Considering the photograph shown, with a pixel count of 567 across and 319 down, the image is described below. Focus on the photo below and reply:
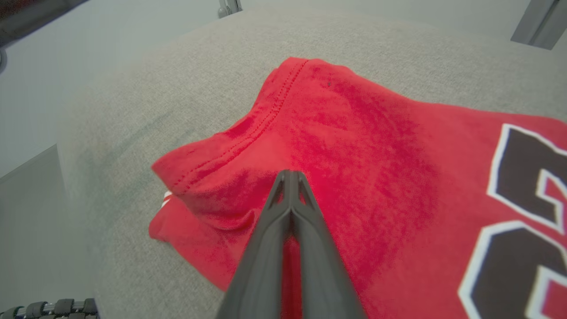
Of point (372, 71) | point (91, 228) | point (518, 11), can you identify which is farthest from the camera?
point (518, 11)

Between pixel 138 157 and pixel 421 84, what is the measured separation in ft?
0.86

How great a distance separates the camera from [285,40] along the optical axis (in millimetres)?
294

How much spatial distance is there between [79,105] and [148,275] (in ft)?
0.99

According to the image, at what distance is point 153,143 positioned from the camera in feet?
0.68

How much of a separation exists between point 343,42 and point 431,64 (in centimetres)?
10.4

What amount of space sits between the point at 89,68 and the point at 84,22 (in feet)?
0.47

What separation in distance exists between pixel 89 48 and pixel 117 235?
0.87 meters

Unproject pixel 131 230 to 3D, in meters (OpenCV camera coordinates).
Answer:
(-0.112, 0.051, 0.158)

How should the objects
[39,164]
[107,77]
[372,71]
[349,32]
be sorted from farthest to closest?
1. [39,164]
2. [107,77]
3. [349,32]
4. [372,71]

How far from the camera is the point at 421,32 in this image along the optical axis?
0.27 meters

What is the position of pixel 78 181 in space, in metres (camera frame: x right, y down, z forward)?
(-0.200, 0.020, 0.206)

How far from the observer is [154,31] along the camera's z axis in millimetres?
810

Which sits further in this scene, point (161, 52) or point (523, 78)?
point (161, 52)

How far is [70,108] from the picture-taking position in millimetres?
300

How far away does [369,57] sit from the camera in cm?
23.0

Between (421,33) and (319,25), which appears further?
(319,25)

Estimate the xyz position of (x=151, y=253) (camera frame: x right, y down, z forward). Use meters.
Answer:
(-0.088, 0.062, 0.143)

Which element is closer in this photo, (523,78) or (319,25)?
(523,78)

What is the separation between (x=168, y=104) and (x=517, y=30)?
0.66 m

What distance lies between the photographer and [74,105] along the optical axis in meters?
0.30

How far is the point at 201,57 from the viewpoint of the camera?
30.5cm

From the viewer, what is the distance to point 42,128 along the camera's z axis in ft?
2.33
